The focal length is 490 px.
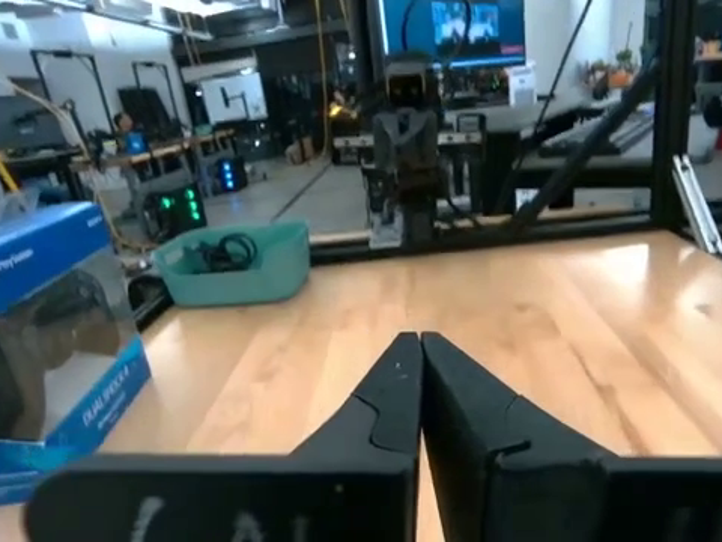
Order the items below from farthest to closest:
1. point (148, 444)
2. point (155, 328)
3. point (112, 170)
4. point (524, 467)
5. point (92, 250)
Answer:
point (112, 170) → point (155, 328) → point (92, 250) → point (148, 444) → point (524, 467)

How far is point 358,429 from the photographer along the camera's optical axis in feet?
0.210

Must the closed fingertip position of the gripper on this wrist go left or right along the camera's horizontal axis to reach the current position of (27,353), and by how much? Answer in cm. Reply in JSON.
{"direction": "left", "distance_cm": 24.4}

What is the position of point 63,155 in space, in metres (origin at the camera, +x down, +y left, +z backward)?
(-0.937, 2.418, -4.002)

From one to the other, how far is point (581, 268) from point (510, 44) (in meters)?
1.071

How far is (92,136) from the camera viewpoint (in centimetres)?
448.9

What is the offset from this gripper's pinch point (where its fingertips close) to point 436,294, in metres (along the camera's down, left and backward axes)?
(0.009, -0.081, -0.490)

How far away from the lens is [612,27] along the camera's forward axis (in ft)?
16.057

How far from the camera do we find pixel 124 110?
16.495 ft

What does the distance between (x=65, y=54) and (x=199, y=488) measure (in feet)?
18.627

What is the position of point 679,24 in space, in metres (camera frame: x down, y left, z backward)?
(-0.315, -0.407, -0.610)

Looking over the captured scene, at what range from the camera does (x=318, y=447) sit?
0.197 ft

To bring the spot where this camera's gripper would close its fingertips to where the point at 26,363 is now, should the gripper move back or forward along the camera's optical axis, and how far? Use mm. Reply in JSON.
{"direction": "forward", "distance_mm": 229}

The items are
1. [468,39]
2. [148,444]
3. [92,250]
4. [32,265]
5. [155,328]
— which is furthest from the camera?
[468,39]

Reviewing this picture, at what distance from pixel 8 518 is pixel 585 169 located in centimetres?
94.8

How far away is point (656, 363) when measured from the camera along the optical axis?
0.397 meters

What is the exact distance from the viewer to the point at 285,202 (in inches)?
205.42

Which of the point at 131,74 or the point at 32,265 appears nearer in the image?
the point at 32,265

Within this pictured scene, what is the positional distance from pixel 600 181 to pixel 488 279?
449mm

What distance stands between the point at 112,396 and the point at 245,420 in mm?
126

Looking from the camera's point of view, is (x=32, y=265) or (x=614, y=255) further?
(x=614, y=255)

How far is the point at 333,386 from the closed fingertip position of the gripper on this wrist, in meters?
0.342

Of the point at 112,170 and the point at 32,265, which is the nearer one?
the point at 32,265

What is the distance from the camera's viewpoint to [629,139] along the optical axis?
2.917 ft

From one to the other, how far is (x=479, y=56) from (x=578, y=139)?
0.482 metres

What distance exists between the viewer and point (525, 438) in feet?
0.200

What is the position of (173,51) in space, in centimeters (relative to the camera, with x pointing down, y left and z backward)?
(-237.1, 202.8, -531.6)
